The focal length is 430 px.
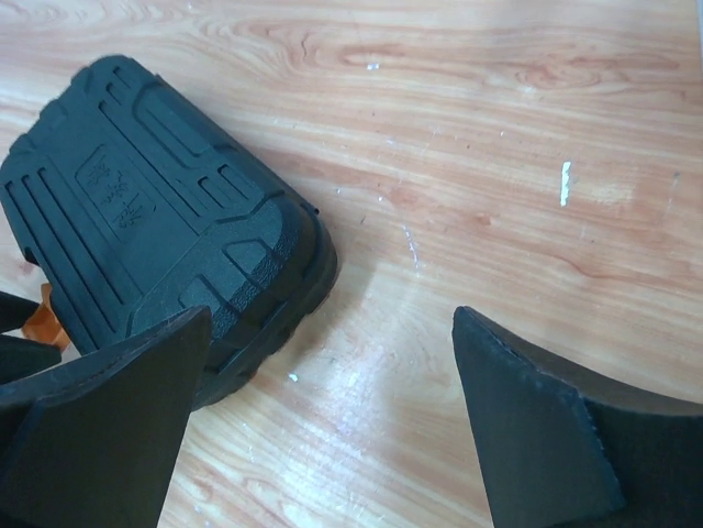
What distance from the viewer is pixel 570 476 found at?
0.239 ft

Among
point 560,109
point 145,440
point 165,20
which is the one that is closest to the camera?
point 145,440

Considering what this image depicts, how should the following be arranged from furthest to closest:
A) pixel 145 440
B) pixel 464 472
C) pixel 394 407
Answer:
1. pixel 394 407
2. pixel 464 472
3. pixel 145 440

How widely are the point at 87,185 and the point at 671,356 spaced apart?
1.082 feet

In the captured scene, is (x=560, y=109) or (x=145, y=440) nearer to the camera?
(x=145, y=440)

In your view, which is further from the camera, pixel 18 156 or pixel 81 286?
pixel 18 156

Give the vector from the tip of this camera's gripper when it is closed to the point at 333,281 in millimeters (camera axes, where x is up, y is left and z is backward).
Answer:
(8, 3, -111)

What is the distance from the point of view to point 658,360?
192mm

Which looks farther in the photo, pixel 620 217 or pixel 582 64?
pixel 582 64

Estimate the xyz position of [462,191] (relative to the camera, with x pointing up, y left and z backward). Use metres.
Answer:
(0.041, -0.067, -0.251)

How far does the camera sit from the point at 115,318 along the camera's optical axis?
0.22 metres

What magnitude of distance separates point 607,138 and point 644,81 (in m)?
0.04

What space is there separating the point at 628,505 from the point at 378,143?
0.812 ft

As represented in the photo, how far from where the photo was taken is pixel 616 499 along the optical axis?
64mm

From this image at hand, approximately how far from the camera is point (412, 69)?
291 mm

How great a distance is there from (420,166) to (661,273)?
5.46 inches

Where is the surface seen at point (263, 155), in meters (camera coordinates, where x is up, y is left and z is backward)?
(0.077, 0.062, -0.312)

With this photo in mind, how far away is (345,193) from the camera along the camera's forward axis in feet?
0.91

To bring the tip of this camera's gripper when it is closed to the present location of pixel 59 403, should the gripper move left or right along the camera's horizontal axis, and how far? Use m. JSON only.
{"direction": "left", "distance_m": 0.043}

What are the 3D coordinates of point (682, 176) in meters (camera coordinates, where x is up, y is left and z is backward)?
(0.043, -0.168, -0.213)

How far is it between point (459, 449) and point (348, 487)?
0.200 feet

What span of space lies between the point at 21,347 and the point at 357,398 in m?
0.20

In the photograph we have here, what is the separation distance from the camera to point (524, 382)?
91 millimetres

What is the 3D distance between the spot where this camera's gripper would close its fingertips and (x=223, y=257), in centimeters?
8.4

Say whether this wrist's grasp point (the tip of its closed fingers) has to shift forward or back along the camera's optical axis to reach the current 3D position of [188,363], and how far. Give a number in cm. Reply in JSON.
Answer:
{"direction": "back", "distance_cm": 1.8}

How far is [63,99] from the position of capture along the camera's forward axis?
0.30m

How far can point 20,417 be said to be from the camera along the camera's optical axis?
0.06 metres
